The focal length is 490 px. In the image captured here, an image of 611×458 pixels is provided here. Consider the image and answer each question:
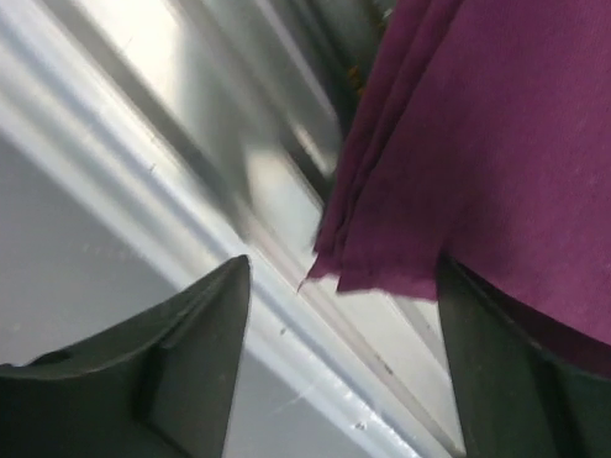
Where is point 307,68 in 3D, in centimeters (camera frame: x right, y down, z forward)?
(0.1, -3.7, 11.2)

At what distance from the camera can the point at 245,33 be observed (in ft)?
0.358

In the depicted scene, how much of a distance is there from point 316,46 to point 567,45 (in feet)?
0.177

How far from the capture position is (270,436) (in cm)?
27.5

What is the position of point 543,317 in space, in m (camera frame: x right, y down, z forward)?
(0.048, 0.018, 0.095)

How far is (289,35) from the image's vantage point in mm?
107

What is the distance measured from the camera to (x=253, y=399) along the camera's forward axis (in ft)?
0.799

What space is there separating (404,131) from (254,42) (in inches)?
1.64

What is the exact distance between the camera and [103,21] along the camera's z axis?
0.114 metres

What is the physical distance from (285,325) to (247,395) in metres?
0.070

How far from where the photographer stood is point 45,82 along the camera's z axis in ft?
0.424

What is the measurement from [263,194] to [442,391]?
0.128 metres

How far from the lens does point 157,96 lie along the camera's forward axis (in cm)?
12.7

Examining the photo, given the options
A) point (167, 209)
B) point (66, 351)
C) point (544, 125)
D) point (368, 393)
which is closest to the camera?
point (66, 351)

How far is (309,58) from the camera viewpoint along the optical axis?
0.362ft

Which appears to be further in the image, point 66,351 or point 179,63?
point 179,63

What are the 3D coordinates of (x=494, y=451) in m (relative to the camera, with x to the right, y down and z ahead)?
(0.035, 0.041, 0.088)

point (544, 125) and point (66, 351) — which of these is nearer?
point (66, 351)

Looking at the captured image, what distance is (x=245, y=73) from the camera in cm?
11.7

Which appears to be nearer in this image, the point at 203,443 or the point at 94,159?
the point at 203,443

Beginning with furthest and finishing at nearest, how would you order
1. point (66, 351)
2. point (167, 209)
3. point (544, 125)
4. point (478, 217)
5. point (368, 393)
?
point (368, 393) > point (167, 209) > point (478, 217) > point (544, 125) > point (66, 351)

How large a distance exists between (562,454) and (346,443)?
0.224m

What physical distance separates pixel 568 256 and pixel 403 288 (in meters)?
0.051
